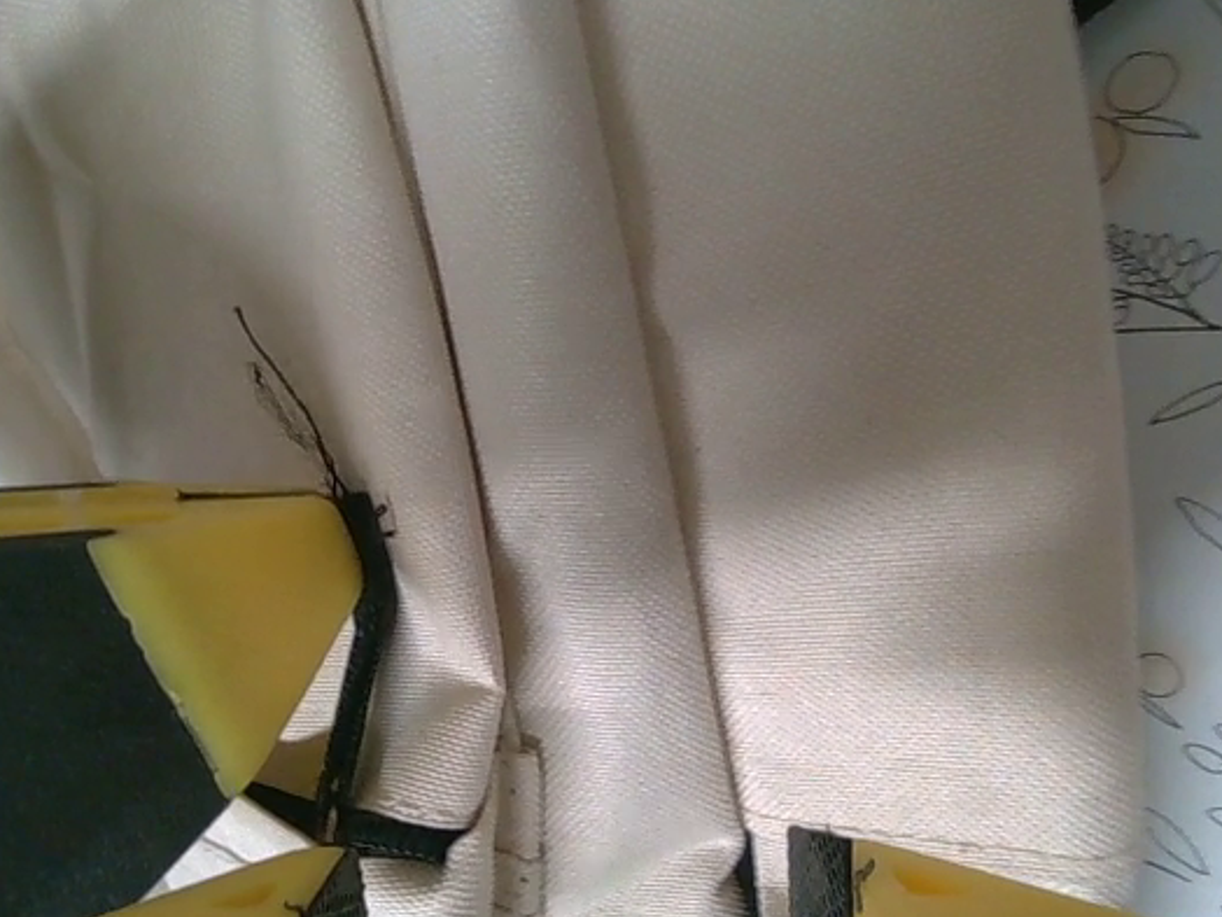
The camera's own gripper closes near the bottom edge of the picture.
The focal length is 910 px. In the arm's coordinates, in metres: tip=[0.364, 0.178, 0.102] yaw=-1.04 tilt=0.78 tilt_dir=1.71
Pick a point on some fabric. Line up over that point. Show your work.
Fabric: pixel (689, 292)
Where the gripper would land: (783, 762)
Offset right in the image ~ -0.012 m
Offset up in the image ~ 0.062 m
Image right, in the arm's axes = (cos(yaw), sin(yaw)) = (cos(-1.04), sin(-1.04)) = (0.506, -0.862)
Image up, in the arm's axes = (-sin(yaw), cos(yaw)) = (0.862, 0.506)
Move = offset right * image right + offset up * image up = -0.012 * (0.506, -0.862) + 0.062 * (0.862, 0.506) = (0.047, 0.042) m
Goal = tip + move = (0.364, 0.178) + (0.047, 0.042) = (0.411, 0.220) m
Length of the move = sqrt(0.047**2 + 0.042**2) = 0.063 m
Lined up before the move (within 0.02 m)? 0.063 >= 0.02, so no
